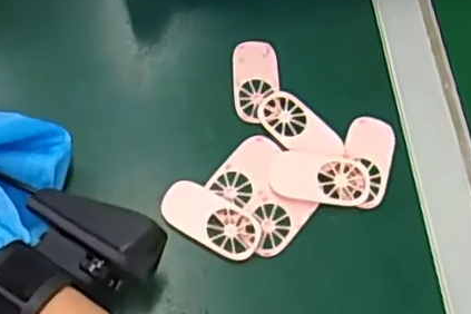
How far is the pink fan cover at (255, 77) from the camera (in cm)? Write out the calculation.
Edges: (254, 40), (257, 124)
Actual size: about 5.3 cm
Size in the image = sqrt((257 - 254)^2 + (124 - 40)^2) = 84 px
Focal length: about 670 px
Distance = focal length * actual size / size in the image = 670 * 5.3 / 84 = 42.3 cm
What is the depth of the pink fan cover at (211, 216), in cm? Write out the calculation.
Edges: (165, 193), (257, 248)
Actual size: about 6.1 cm
Size in the image = sqrt((257 - 165)^2 + (248 - 193)^2) = 107 px
Distance = focal length * actual size / size in the image = 670 * 6.1 / 107 = 38.2 cm
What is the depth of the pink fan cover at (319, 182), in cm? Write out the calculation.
Edges: (269, 172), (370, 185)
Actual size: about 5.9 cm
Size in the image = sqrt((370 - 269)^2 + (185 - 172)^2) = 102 px
Distance = focal length * actual size / size in the image = 670 * 5.9 / 102 = 38.8 cm
